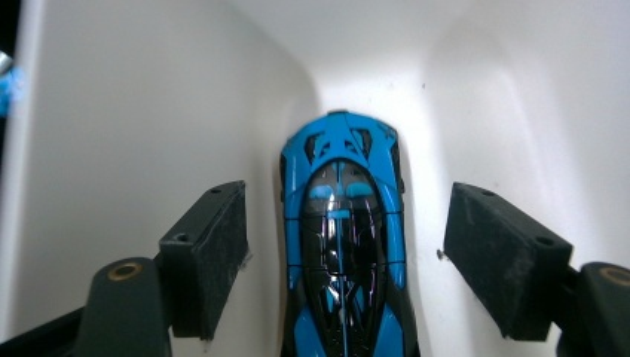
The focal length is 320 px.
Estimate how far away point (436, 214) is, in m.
0.19
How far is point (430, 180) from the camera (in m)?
0.19
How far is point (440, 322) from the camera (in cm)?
17.8
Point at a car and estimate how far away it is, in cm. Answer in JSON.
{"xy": [348, 314], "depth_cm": 15.5}
